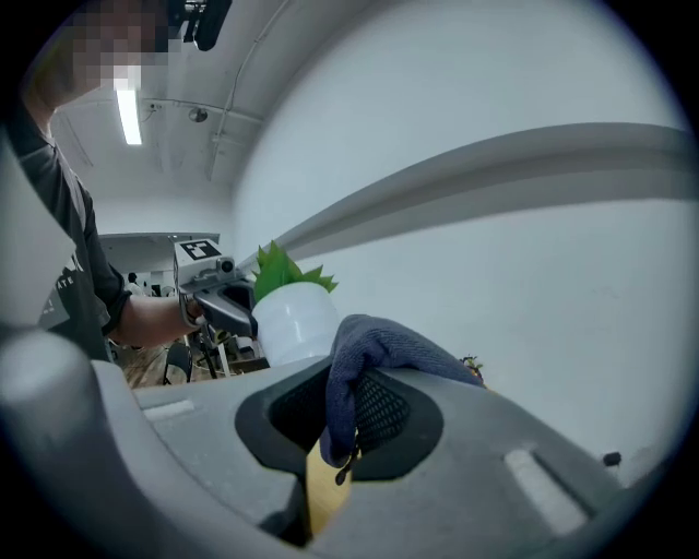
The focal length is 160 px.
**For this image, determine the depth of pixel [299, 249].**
1.125 meters

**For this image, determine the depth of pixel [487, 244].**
0.412 meters

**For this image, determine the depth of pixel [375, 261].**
0.704 meters

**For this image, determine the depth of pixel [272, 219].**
1.080 meters

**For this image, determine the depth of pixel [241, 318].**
0.158 meters

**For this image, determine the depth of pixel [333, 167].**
0.622 meters

